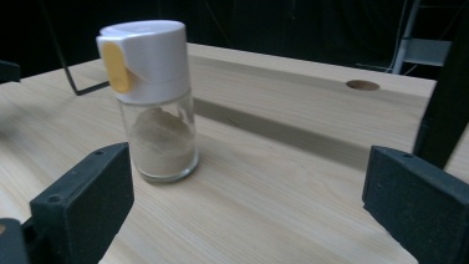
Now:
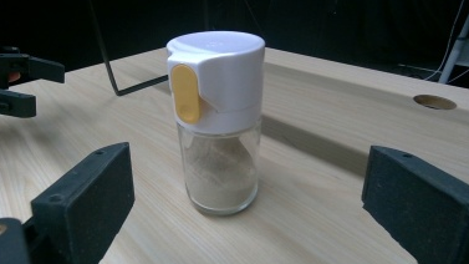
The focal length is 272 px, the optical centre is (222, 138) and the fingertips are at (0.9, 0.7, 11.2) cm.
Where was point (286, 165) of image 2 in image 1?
[227, 140]
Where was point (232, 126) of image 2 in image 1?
[161, 96]
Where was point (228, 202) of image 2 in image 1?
[169, 169]
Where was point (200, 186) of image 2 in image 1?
[143, 155]
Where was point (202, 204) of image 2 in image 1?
[146, 173]
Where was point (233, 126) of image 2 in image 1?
[162, 96]
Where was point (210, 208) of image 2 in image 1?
[154, 176]
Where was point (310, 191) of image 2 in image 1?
[246, 159]
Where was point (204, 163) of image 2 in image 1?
[147, 134]
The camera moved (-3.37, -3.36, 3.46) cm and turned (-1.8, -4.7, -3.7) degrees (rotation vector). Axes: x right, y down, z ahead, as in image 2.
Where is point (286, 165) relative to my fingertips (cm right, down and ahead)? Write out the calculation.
Match in image 1: (227, 140)
Lens distortion: small
Corrected for the turn = (227, 140) rotated by (1.8, 4.7, 3.7) degrees = (250, 132)
Parallax in x = 250 - 286 = -36 px
Pixels from centre = 250 - 222 = 28 px
Depth = (focal length * move right - pixels from centre * move ahead) / parallax = (272 * (-3.37) - 28 * 3.46) / (-36) = (-916.64 - 96.88) / (-36) = -1013.52 / (-36) = 28.2 cm
Right of the camera = (x - centre x) * depth / focal length = (286 - 222) * 28.2 / 272 = 6.6 cm
Down from the camera = (y - centre y) * depth / focal length = (165 - 138) * 28.2 / 272 = 2.8 cm
From the fingertips = (right, down, depth) - fingertips = (6.6, 2.8, 28.2) - (0.9, 0.7, 11.2) = (5.7, 2.1, 17.0) cm
Between the fingers? no
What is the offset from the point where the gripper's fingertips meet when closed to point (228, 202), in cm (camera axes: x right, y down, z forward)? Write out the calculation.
Match in image 1: (169, 169)
Lens distortion: small
Corrected for the turn = (169, 169) rotated by (1.8, 4.7, 3.7) degrees = (190, 157)
Parallax in y = 157 - 202 = -45 px
Pixels from centre = 157 - 138 = 19 px
Depth = (focal length * move down - pixels from centre * move ahead) / parallax = (272 * (-3.36) - 19 * 3.46) / (-45) = (-913.92 - 65.74) / (-45) = -979.66 / (-45) = 21.8 cm
Right of the camera = (x - centre x) * depth / focal length = (228 - 222) * 21.8 / 272 = 0.5 cm
Down from the camera = (y - centre y) * depth / focal length = (202 - 138) * 21.8 / 272 = 5.1 cm
From the fingertips = (right, down, depth) - fingertips = (0.5, 5.1, 21.8) - (0.9, 0.7, 11.2) = (-0.4, 4.4, 10.6) cm
Between the fingers? no
